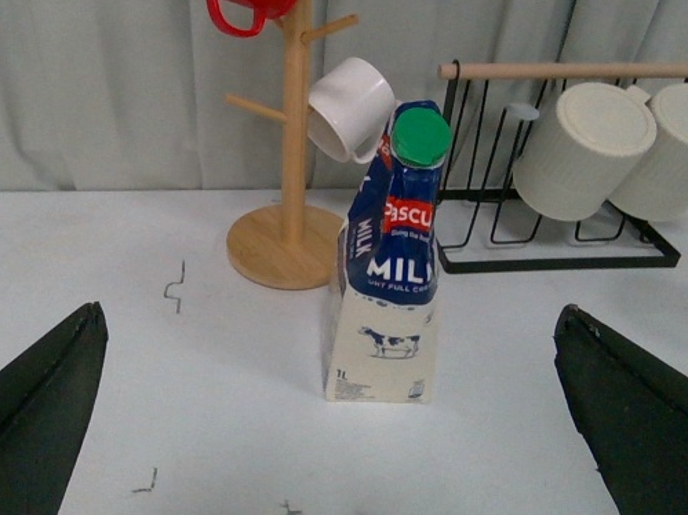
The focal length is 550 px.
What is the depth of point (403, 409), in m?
0.38
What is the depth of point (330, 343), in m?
0.38
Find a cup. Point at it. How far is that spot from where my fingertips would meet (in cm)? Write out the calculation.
Where the fingertips would meet: pixel (318, 308), depth ≈ 10.2 cm
Cup: pixel (350, 102), depth ≈ 45.8 cm
Forward = object depth − fingertip depth = 45.8 − 10.2 = 35.6 cm
Right of the fingertips ≈ 5.8 cm
Down from the fingertips ≈ -9.6 cm
Total distance = √(forward² + right² + down²) = √(35.6² + 5.8² + (-9.6)²) = 37.3 cm
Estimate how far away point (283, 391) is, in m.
0.40
